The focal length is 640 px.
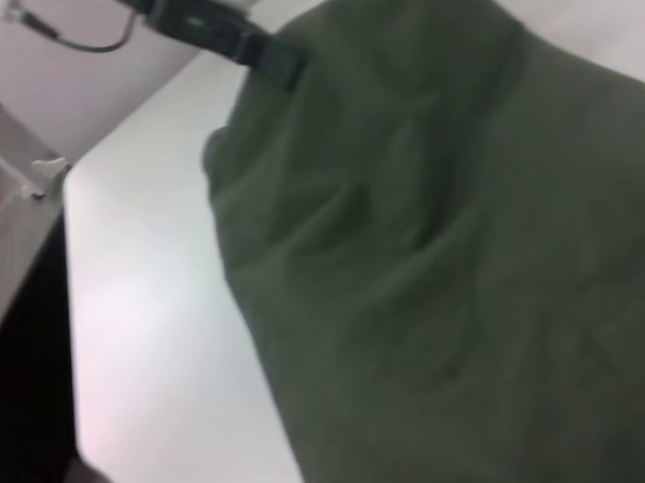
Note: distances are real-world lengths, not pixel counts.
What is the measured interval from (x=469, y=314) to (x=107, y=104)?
0.55 m

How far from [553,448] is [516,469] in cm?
1.3

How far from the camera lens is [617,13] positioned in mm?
336

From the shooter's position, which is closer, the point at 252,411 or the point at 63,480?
the point at 252,411

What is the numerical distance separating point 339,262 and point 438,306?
0.219 ft

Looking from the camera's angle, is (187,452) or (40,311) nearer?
(187,452)

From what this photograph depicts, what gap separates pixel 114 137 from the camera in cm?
68.8

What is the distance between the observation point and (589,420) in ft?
0.67

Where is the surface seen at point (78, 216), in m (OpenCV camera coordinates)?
(-0.226, -0.024, 0.600)

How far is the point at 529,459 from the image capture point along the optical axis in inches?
8.20

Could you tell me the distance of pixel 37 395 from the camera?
646 millimetres

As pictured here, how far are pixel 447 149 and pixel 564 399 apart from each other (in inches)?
5.90

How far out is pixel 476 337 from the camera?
0.25m

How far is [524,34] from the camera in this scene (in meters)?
0.36

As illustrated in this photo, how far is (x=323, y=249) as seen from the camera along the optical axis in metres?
0.33

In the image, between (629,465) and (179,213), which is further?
(179,213)

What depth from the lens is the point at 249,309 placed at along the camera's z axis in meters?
0.33

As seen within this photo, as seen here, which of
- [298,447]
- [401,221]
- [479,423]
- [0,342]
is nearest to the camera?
[479,423]

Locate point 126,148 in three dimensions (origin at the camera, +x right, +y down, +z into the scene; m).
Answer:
(-0.195, -0.093, 0.646)

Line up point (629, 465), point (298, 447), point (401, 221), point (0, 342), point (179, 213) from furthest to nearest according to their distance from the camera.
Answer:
1. point (0, 342)
2. point (179, 213)
3. point (401, 221)
4. point (298, 447)
5. point (629, 465)

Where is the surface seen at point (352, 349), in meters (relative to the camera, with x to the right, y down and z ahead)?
(0.013, 0.046, 0.272)

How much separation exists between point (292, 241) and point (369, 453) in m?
0.13

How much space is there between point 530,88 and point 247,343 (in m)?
0.20
